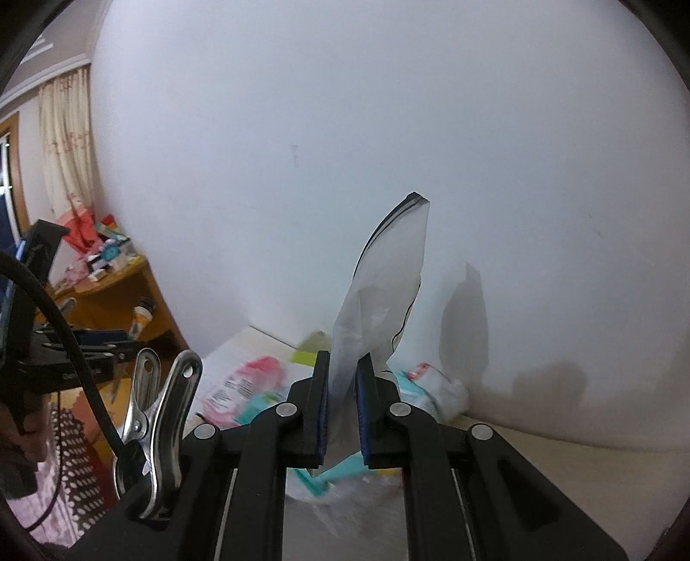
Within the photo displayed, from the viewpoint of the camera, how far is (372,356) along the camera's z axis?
0.366ft

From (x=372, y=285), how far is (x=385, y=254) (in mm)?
13

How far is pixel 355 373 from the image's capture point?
0.106 meters

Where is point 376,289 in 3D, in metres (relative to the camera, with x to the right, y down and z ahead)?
(0.011, 0.000, 0.109)

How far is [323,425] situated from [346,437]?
4.3cm

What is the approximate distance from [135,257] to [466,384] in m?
1.387

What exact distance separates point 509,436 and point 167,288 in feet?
3.906

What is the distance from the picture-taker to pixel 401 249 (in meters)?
0.107

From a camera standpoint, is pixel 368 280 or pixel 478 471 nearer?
pixel 478 471

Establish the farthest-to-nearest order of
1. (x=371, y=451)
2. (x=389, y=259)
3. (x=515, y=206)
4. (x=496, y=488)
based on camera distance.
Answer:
(x=515, y=206)
(x=389, y=259)
(x=371, y=451)
(x=496, y=488)

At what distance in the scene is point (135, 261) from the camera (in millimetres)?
935

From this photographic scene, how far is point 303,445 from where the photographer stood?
0.066 meters

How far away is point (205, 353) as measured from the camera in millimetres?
1026

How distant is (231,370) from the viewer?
1.443 feet

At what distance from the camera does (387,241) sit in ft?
0.346

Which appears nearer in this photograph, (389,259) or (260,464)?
(260,464)

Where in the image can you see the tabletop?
(560, 465)

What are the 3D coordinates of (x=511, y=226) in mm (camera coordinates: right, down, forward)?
(154, -59, 214)
